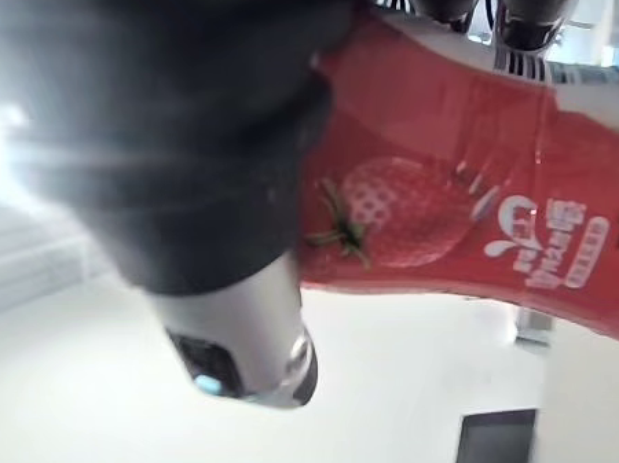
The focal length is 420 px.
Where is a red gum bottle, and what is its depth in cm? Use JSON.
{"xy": [599, 198], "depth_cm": 7.7}
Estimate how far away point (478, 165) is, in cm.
7.7
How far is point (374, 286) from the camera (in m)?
0.083
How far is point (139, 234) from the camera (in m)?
0.060
